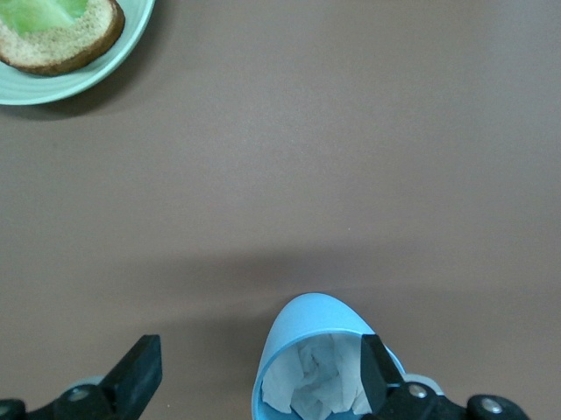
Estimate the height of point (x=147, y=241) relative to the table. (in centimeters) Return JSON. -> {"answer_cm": 0.0}
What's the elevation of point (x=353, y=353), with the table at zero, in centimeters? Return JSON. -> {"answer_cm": 6.7}
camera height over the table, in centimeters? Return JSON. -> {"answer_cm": 26.1}
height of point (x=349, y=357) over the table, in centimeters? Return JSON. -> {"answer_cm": 6.6}
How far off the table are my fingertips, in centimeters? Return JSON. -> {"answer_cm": 10.0}
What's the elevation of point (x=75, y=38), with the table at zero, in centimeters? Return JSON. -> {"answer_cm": 1.8}
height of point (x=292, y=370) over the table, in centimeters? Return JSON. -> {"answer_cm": 6.8}
